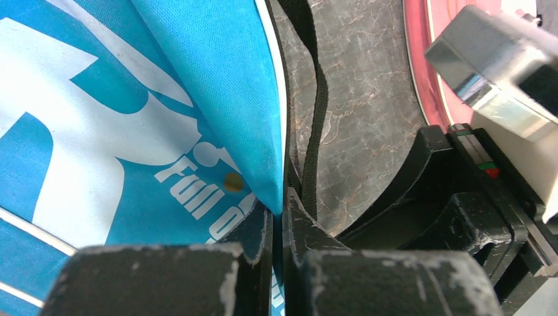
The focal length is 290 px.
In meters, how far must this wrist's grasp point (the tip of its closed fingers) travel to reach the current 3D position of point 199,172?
0.05

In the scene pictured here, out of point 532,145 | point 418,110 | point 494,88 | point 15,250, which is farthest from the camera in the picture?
point 418,110

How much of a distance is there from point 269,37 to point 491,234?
0.11m

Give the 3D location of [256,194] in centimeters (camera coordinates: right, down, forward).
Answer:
(-1.0, 1.4, 11.3)

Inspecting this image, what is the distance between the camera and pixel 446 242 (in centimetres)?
12.1

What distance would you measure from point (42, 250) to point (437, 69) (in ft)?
0.62

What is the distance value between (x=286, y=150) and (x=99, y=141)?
9.7cm

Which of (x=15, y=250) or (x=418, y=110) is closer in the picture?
(x=15, y=250)

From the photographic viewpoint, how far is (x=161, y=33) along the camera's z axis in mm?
103

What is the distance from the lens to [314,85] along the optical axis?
8.49 inches

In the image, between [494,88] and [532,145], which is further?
[532,145]

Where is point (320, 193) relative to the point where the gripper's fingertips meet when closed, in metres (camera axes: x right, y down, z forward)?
(0.030, 0.008, 0.068)

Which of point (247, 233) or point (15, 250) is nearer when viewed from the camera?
point (247, 233)

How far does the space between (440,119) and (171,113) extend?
0.821ft

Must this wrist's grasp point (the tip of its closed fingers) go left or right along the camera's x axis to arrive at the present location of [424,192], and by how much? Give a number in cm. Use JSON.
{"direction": "right", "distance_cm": 7.9}

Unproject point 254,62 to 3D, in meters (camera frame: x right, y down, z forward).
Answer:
(-0.010, -0.034, 0.101)

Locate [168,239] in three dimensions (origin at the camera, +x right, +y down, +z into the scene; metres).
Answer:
(-0.062, 0.044, 0.153)

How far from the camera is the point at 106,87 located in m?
0.14

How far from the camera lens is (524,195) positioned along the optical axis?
11.0cm

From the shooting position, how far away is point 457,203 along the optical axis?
114 millimetres

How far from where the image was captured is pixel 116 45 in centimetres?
13.8

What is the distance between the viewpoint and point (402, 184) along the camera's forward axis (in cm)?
16.1

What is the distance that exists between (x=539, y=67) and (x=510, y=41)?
0.036ft

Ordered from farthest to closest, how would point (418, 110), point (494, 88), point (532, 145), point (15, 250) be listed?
1. point (418, 110)
2. point (15, 250)
3. point (532, 145)
4. point (494, 88)

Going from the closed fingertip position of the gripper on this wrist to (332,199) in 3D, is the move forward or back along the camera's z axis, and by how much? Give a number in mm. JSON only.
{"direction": "forward", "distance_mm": 75}

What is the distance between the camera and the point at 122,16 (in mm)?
135

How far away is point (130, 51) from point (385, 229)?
16.5 centimetres
